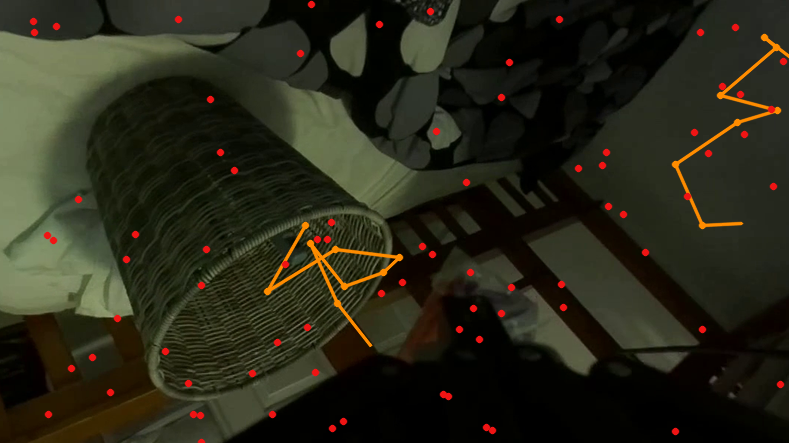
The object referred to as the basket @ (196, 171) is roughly 33.6 cm long.
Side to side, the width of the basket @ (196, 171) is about 21.1 cm.
